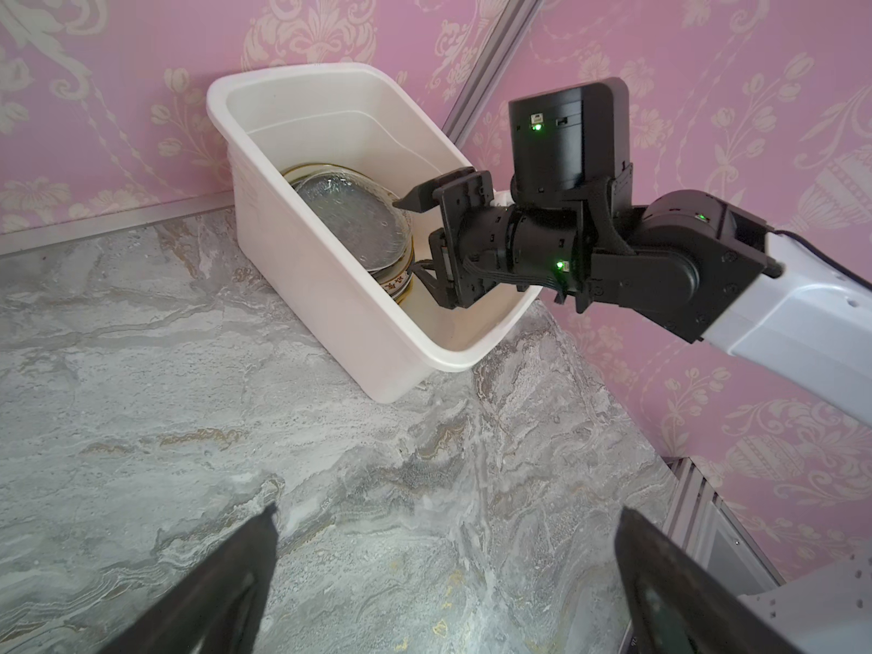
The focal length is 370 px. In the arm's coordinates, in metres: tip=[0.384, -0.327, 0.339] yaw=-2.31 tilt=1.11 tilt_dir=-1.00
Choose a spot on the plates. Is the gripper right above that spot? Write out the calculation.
Plates: pixel (363, 226)
Spot straight below the gripper: (280, 568)
Error right in the image ≈ 0.015 m
Error up in the image ≈ 0.349 m
Image right, in the arm's axes = (cos(yaw), sin(yaw)) = (cos(-2.31), sin(-2.31)) = (-0.674, -0.739)
Image up, in the arm's axes = (-sin(yaw), cos(yaw)) = (0.739, -0.674)
Move = error right × image right + error up × image up = 0.015 × (-0.674, -0.739) + 0.349 × (0.739, -0.674) = (0.248, -0.246) m
Target = tip + move = (0.384, -0.327) + (0.248, -0.246) = (0.632, -0.573) m
Length of the move = √(0.248² + (-0.246)²) = 0.349 m
Lined up (within 0.02 m)? 0.349 ≥ 0.02, so no
